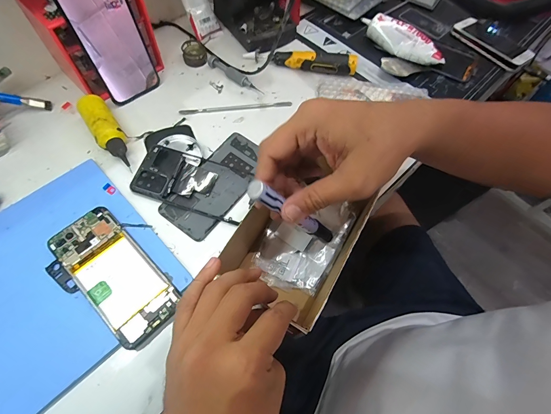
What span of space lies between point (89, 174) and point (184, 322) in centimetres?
28.1

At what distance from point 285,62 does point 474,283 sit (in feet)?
3.64

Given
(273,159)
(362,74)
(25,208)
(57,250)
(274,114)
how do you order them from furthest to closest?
(362,74), (274,114), (25,208), (57,250), (273,159)

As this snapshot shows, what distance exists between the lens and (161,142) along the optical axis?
42.6cm

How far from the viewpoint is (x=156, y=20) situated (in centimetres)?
54.5

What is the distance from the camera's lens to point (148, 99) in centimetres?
46.6

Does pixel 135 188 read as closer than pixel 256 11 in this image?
Yes

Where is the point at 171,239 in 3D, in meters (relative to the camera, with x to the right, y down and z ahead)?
(-0.125, 0.039, 0.366)

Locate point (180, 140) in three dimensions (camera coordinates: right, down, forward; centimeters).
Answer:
(-13.1, -9.1, 42.3)

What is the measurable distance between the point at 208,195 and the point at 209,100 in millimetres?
172

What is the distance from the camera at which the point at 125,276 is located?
32.8cm

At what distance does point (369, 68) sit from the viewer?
518 mm

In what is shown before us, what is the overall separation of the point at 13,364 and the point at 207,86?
418mm

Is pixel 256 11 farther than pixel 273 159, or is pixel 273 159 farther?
pixel 256 11

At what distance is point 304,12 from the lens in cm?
60.9

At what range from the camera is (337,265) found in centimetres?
35.5

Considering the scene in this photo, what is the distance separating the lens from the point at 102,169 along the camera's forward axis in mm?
409

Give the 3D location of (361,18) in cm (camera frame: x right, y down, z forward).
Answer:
(15.3, -33.4, 54.4)

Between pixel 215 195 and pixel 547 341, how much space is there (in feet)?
1.14

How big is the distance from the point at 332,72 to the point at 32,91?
0.47m

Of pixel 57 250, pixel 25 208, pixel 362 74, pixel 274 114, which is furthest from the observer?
pixel 362 74

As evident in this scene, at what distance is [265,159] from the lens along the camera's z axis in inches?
9.53

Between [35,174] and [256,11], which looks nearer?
[35,174]
